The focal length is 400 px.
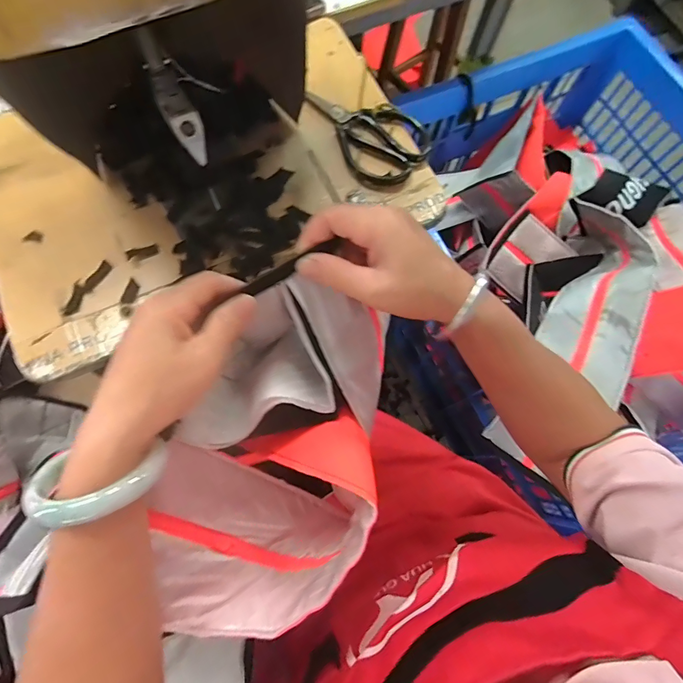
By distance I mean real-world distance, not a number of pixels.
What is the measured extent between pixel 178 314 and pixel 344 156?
313 millimetres

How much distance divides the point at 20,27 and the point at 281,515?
355mm

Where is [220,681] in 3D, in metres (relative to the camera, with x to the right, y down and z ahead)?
(-0.129, 0.362, 0.424)

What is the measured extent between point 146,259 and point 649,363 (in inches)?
28.57

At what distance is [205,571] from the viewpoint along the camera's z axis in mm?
308

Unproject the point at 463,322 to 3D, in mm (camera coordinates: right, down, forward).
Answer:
(86, -13, 282)

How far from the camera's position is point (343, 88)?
499 mm

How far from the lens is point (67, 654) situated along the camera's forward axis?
0.215 metres

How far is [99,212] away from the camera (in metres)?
0.436

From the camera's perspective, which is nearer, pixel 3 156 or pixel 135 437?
pixel 135 437

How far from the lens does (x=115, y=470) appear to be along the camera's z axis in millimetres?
217

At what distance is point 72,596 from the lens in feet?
0.717

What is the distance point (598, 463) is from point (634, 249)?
48.1 cm

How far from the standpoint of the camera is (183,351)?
241 mm

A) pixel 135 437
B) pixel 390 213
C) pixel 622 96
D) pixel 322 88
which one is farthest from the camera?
pixel 622 96

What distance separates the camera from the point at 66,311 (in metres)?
0.405

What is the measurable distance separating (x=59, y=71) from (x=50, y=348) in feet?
1.002

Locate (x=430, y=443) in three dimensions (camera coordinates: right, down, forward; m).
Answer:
(0.128, 0.147, 0.573)

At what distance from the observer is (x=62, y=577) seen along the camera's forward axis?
8.49 inches

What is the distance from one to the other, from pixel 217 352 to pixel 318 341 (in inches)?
2.95

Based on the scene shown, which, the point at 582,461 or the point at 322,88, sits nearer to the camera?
the point at 582,461

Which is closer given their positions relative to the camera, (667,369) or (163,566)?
(163,566)

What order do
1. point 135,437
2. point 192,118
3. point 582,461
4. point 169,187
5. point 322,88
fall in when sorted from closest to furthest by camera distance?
point 135,437
point 192,118
point 582,461
point 169,187
point 322,88
